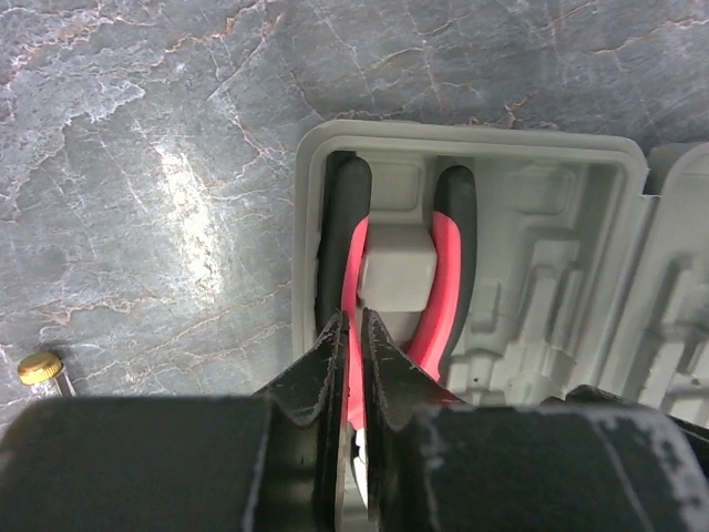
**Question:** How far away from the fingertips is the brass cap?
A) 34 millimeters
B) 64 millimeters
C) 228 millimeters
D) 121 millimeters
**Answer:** D

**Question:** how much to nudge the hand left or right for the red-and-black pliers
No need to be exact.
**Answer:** 3 millimeters to the left.

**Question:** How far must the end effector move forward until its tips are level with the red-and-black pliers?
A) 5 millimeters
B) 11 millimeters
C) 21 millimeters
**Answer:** C

